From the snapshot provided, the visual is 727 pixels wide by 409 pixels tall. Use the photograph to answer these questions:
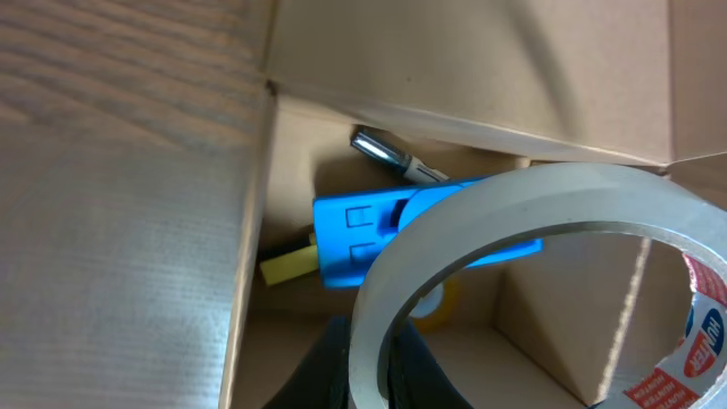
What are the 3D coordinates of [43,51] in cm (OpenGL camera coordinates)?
(-16.9, 8.0, -19.2)

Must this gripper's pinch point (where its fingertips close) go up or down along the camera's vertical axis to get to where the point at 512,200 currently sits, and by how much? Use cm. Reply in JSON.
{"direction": "up", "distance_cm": 3.5}

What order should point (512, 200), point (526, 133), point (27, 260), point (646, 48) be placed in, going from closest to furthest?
point (512, 200) < point (526, 133) < point (646, 48) < point (27, 260)

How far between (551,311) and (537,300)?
0.045ft

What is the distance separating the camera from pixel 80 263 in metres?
0.214

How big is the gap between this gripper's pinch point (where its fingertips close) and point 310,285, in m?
0.158

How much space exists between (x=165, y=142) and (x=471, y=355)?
22.7 cm

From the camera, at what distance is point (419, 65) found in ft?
0.473

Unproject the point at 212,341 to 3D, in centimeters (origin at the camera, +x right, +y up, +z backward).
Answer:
(-10.0, -8.9, -24.0)

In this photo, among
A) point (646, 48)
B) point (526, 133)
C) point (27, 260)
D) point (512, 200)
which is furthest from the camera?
point (27, 260)

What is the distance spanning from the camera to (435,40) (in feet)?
0.482

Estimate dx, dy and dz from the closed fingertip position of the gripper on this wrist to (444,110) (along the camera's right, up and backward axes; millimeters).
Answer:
(32, 71, -51)

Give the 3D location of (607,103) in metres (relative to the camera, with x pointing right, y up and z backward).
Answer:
(0.111, 0.047, -0.169)

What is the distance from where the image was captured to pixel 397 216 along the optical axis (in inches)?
8.71

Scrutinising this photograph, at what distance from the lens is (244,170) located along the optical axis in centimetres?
22.6

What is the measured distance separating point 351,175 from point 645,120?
15.9cm

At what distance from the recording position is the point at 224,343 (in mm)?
242

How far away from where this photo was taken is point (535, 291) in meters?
0.243

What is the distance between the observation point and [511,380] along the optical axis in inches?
8.34

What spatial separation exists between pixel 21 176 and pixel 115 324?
0.324 ft

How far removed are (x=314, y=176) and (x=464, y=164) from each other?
0.103m

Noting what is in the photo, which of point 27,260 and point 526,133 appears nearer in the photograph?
point 526,133

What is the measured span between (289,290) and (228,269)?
41 millimetres

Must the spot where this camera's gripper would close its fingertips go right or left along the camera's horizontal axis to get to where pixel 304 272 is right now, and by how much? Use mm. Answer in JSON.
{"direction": "left", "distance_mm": 37}

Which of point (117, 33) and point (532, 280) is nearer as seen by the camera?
point (117, 33)

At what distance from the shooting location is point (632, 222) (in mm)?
66

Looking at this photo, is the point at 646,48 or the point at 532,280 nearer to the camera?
the point at 646,48
